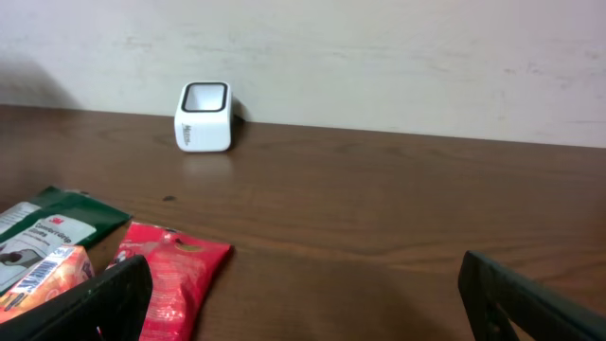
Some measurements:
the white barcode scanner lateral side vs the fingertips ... left
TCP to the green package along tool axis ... 21.1 cm
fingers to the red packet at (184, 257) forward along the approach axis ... 14.2 cm
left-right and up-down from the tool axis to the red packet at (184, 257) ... left 10.4 cm and down 11.2 cm
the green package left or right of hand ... left
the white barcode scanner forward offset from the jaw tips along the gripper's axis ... 39.6 cm
